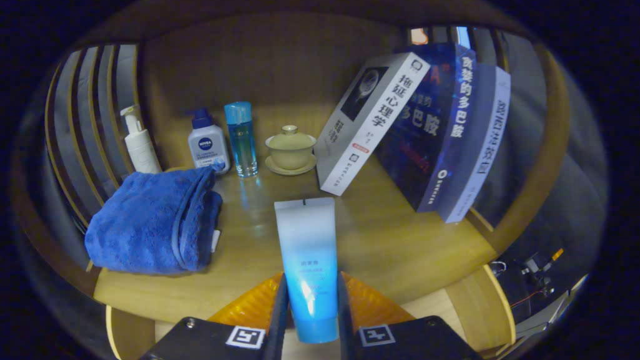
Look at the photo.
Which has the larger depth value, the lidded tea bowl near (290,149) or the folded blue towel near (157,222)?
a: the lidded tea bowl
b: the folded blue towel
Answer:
a
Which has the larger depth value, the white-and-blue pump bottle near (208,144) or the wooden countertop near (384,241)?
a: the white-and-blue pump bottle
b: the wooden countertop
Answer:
a
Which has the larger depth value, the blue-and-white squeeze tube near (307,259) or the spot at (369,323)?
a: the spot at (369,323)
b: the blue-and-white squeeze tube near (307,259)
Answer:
b
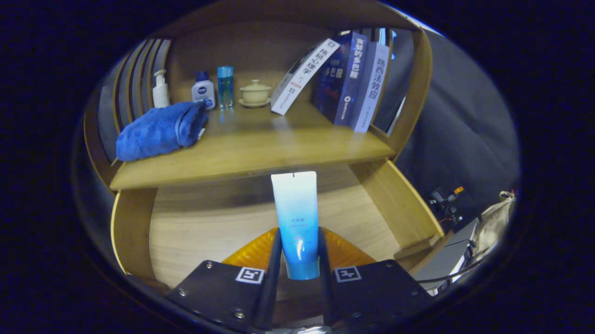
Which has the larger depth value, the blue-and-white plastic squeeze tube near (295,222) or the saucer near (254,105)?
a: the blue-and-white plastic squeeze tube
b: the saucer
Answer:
b
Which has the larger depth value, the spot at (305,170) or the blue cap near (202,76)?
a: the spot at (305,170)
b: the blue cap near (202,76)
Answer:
b
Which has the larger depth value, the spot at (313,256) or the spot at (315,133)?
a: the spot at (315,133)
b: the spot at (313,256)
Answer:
a
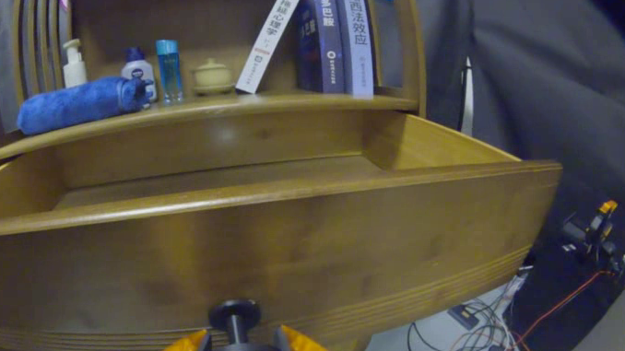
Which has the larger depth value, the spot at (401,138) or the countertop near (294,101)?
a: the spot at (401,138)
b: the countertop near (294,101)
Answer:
a
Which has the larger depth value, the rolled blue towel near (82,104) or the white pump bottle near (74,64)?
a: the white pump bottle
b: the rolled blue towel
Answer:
a
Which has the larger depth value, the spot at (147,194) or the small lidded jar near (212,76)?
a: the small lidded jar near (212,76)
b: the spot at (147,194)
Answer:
a
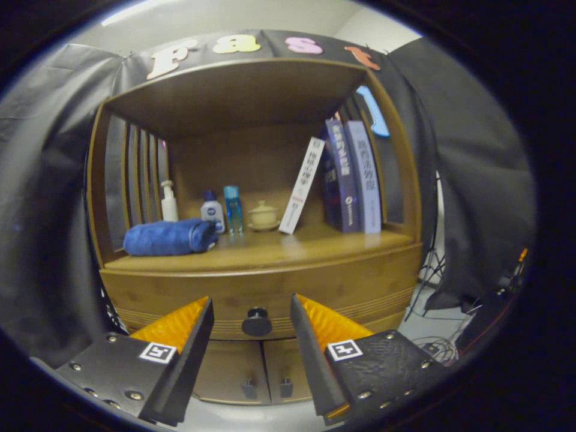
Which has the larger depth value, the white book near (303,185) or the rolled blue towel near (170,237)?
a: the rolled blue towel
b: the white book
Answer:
b
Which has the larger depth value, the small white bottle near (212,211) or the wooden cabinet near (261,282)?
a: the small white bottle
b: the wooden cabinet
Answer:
a
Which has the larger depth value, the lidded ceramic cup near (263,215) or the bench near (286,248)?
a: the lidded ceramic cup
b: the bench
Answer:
a
